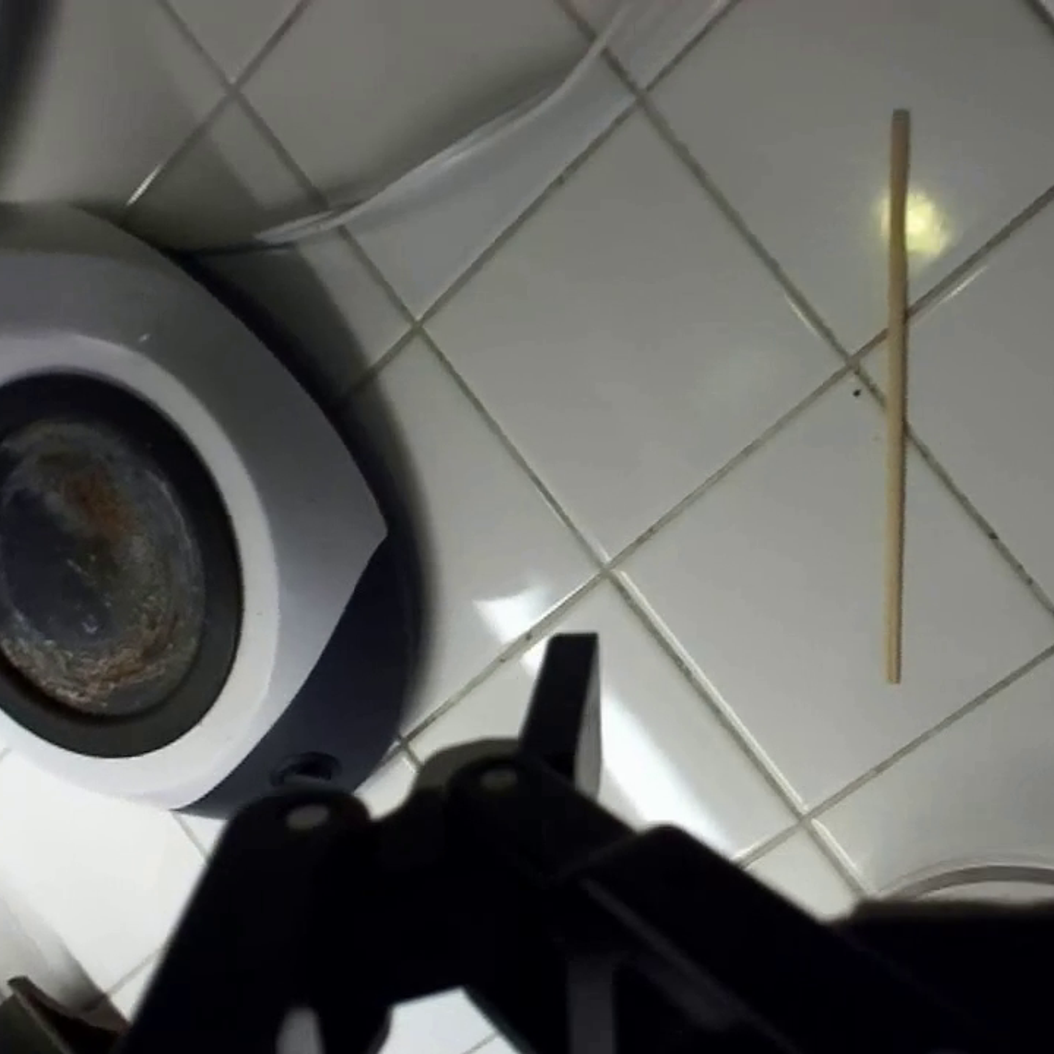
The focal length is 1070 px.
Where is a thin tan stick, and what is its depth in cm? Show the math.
Pixel: (899, 119)
Edges: (893, 684), (900, 110)
Size in pixels = √((900 - 893)² + (684 - 110)²) = 574 px
Physical size ≈ 18.1 cm
Depth = focal length × physical size / size in pixels = 1070 × 18.1 / 574 = 33.7 cm
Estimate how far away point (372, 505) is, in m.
0.378
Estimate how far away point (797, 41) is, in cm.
33.6
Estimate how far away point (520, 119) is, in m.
0.351
